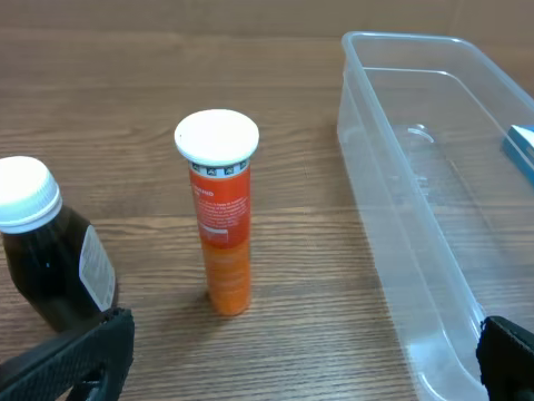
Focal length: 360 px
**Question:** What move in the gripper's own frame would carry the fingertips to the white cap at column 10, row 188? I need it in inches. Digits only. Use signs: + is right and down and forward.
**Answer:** [-5, 0, 3]

